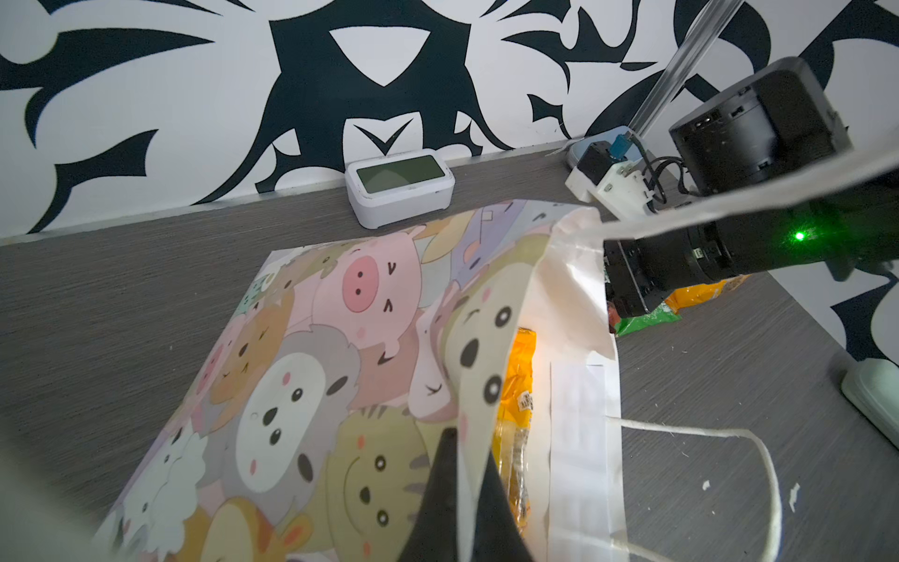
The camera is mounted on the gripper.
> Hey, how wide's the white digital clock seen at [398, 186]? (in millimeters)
Around 83 millimeters, I'd say.
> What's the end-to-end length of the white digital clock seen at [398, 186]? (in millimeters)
Best guess, 140 millimeters.
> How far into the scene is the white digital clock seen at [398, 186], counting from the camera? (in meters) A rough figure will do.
About 0.40 meters from the camera.
